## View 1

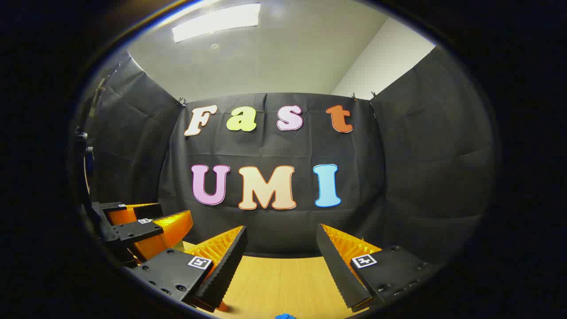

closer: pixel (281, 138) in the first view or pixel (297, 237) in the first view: pixel (297, 237) in the first view
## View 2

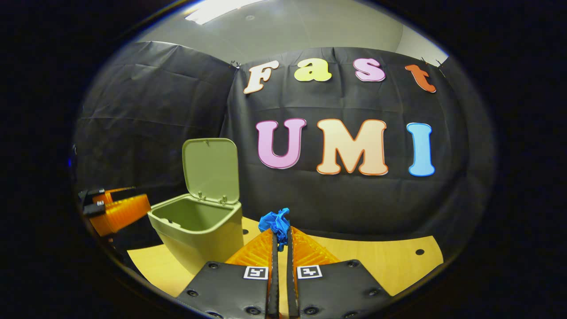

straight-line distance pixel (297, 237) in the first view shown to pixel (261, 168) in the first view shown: 54.8 cm
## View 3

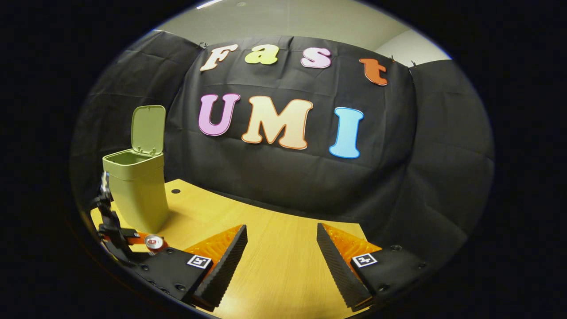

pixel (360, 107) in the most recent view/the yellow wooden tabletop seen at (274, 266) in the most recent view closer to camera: the yellow wooden tabletop seen at (274, 266) in the most recent view
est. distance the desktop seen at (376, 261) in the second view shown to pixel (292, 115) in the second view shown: 90.0 cm
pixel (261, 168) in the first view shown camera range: 92.4 cm
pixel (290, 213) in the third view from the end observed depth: 85.8 cm
